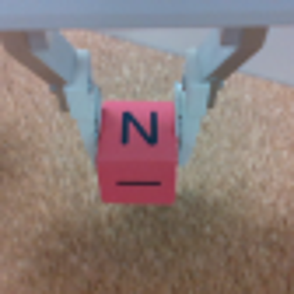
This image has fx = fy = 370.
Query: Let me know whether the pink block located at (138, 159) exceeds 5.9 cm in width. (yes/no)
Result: No.
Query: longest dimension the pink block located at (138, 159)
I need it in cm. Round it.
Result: It's about 5 cm long.
